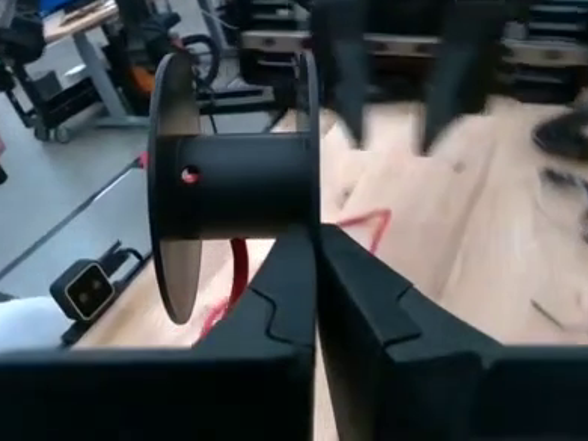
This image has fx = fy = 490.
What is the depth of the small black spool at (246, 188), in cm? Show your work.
Real span: about 3.9 cm
Edges: (148, 188), (318, 188)
Span in pixels = 318 - 148 = 170 px
Distance from the camera = focal length * real span / span in pixels = 490 * 3.9 / 170 = 11.2 cm
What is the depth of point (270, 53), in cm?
28.0
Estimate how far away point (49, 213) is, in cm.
269.0
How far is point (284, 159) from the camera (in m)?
0.119
